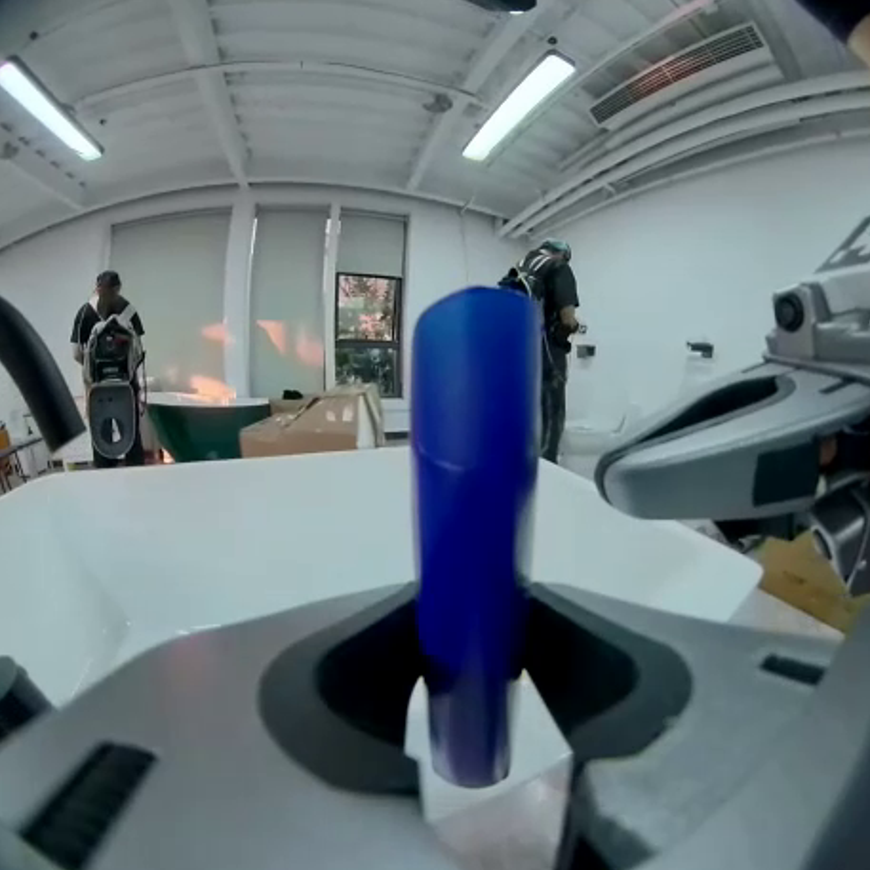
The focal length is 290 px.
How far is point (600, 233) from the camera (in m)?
2.33
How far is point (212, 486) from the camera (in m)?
0.52
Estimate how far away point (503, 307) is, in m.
0.08
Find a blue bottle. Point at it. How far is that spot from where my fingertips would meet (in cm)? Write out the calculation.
Where the fingertips would meet: pixel (497, 574), depth ~ 11.0 cm
Blue bottle: pixel (474, 526), depth ~ 8.0 cm
Ahead = object depth - fingertip depth = 8.0 - 11.0 = -3.0 cm
Right of the fingertips ~ -0.9 cm
Down from the fingertips ~ -2.9 cm
Distance = sqrt(ahead**2 + right**2 + down**2) = sqrt((-3.0)**2 + (-0.9)**2 + (-2.9)**2) = 4.3 cm
